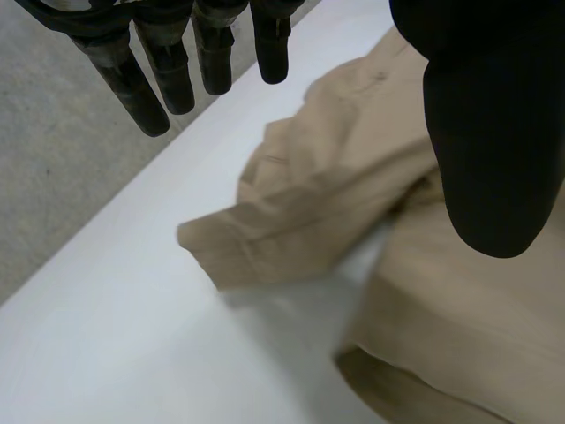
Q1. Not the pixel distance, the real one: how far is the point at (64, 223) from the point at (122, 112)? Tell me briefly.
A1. About 0.210 m.

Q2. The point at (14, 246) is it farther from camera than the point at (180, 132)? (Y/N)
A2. N

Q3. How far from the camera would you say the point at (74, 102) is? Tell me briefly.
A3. Around 0.543 m.

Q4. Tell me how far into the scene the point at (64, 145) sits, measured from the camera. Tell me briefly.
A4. Depth: 0.550 m.

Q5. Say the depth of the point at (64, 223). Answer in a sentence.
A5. The point at (64, 223) sits about 0.580 m away.

